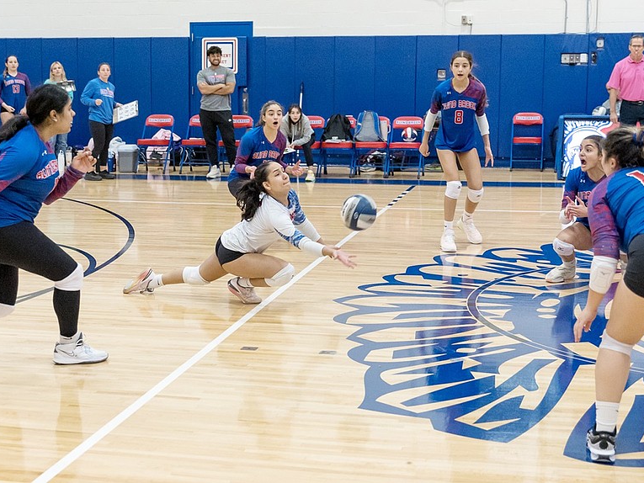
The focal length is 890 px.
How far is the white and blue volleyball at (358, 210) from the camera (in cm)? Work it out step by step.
Endpoints: (358, 193), (358, 231)
Physical span ≈ 25.7 cm
Span in the image = 231 - 193 = 38 px
Distance = focal length * physical span / span in the image = 890 * 25.7 / 38 = 601.9 cm
